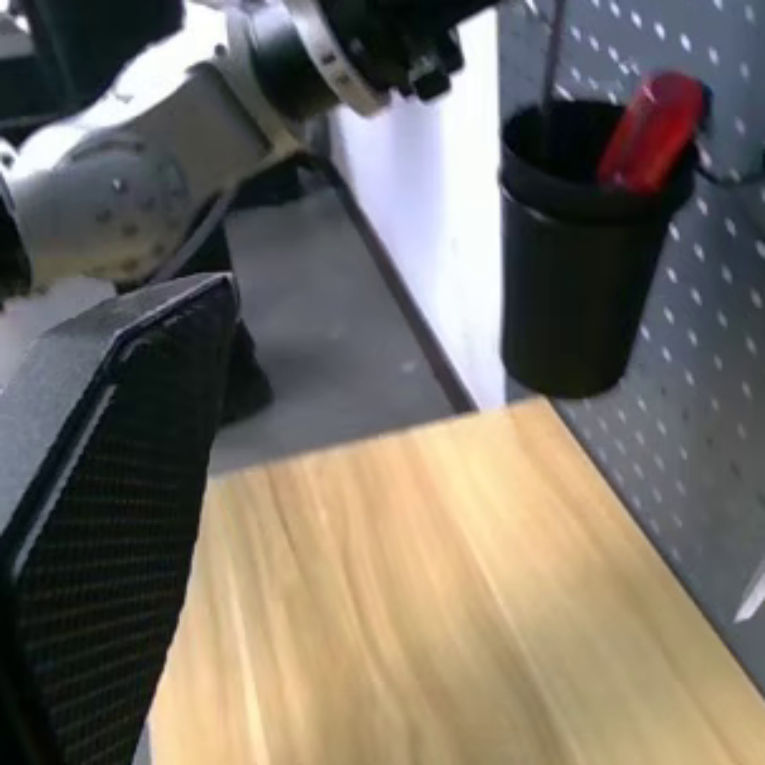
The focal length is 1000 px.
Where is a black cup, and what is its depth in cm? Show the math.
Pixel: (546, 339)
Opposite edges: (503, 249), (660, 249)
Apparent span = 660 - 503 = 157 px
True span: about 6.3 cm
Distance = focal length * true span / apparent span = 1000 * 6.3 / 157 = 40.1 cm
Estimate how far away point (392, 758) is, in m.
0.458
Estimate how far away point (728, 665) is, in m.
0.496
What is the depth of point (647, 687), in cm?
48.8
